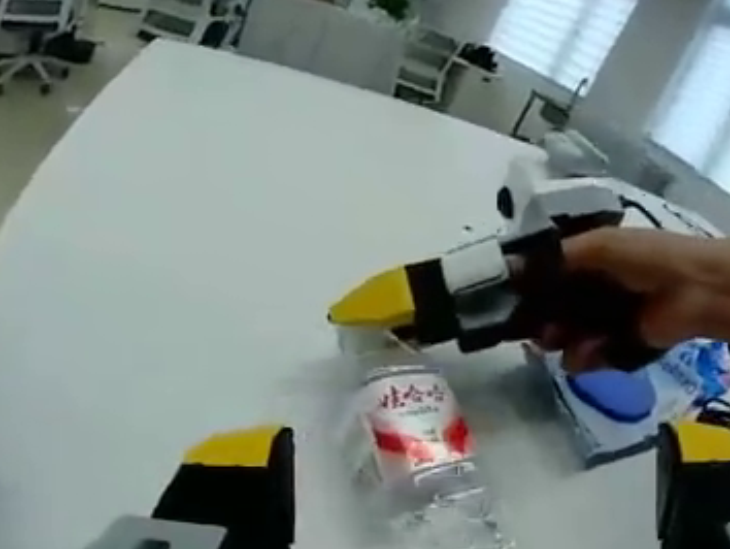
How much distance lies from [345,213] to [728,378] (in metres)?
0.518

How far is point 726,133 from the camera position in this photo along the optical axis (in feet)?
6.188

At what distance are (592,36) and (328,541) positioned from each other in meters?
3.899

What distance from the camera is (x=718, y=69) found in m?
1.893

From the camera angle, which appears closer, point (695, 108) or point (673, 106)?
point (695, 108)

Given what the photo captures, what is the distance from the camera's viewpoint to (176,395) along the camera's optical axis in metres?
0.217

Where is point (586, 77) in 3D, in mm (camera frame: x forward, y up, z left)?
(2932, 1617, -1743)

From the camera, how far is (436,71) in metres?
3.149

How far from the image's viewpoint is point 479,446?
0.837 ft

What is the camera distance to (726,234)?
189.9cm

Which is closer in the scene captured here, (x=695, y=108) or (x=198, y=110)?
(x=198, y=110)

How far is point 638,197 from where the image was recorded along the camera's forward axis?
1261 millimetres

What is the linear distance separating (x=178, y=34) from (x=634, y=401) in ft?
8.429

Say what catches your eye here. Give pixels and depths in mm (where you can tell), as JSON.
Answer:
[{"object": "blue-and-white packet", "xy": [642, 386], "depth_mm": 336}, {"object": "clear water bottle", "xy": [423, 471]}, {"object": "white table", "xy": [174, 221], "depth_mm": 331}]

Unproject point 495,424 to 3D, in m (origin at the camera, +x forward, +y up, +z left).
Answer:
(0.274, -0.103, -0.084)

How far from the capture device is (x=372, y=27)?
1018 millimetres

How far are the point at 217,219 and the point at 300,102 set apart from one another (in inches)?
16.19

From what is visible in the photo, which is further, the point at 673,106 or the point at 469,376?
the point at 673,106
